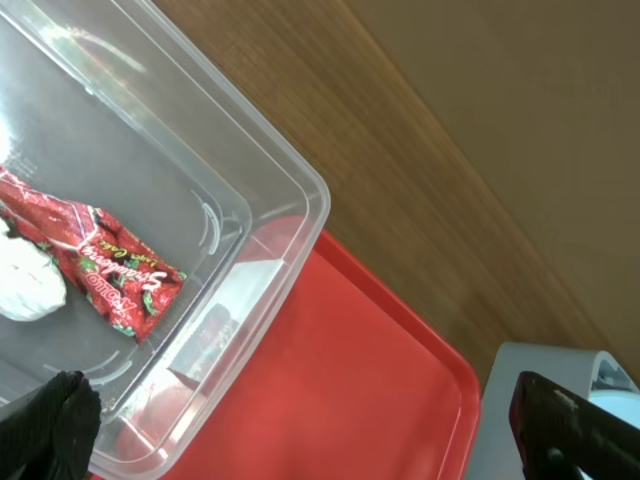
1. What's the depth of the surface at (120, 350) in this frame? (in cm) Round it. Answer in JSON.
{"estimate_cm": 27}
2. What's the depth to the surface at (167, 246)? (in cm) Round it. Answer in JSON.
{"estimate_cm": 30}
3. Please compute the straight-line distance between the surface at (167, 246) and the surface at (123, 126). (in cm) Round it. Answer in JSON.
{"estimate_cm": 9}
